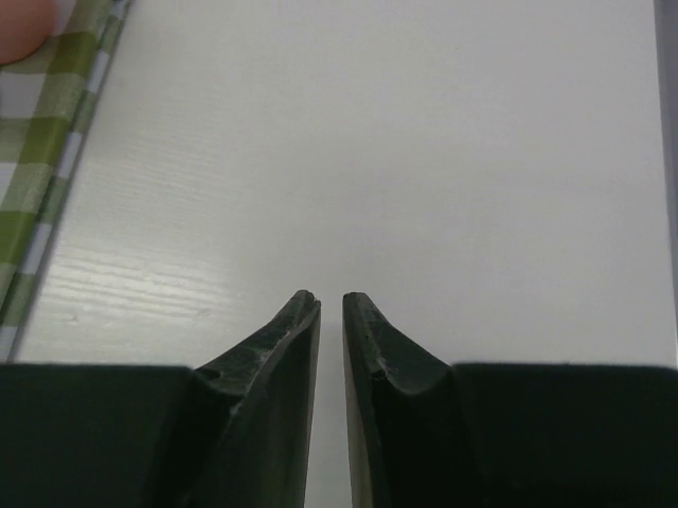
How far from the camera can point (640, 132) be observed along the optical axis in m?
0.30

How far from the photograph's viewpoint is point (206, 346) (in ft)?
0.66

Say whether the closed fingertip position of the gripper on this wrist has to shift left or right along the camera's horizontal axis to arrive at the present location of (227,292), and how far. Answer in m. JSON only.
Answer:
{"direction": "left", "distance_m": 0.053}

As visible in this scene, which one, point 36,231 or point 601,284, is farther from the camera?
point 601,284

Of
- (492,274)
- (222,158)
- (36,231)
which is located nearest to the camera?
(36,231)

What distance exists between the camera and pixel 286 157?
233 mm

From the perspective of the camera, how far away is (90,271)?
19.8 cm

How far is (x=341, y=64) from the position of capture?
0.834 ft

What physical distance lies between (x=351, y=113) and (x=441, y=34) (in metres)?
0.09

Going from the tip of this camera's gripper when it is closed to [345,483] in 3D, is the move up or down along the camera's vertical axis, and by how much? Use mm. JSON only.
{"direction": "down", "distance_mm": 95}

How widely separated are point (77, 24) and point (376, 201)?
0.18 metres

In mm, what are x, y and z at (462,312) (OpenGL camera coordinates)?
(72, -35, -236)

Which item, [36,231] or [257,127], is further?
[257,127]

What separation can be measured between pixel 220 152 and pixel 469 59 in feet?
0.58

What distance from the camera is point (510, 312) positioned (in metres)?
0.24

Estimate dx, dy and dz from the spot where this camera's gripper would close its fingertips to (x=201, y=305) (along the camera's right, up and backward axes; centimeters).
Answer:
(-6.4, -0.8, -5.6)

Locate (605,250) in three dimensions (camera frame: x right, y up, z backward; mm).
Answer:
(175, 0, -268)

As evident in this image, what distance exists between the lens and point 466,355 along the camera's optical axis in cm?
23.1

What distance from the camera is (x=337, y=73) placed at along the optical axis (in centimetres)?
25.2

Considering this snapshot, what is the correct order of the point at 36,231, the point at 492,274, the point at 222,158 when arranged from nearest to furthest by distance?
the point at 36,231 < the point at 222,158 < the point at 492,274

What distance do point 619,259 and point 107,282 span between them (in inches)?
11.93

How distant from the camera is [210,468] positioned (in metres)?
0.04

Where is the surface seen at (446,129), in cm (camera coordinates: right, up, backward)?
(6.9, 7.6, -26.1)

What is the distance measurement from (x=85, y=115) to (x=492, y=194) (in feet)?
0.76

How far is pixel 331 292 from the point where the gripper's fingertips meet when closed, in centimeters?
7.2

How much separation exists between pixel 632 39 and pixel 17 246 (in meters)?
0.43
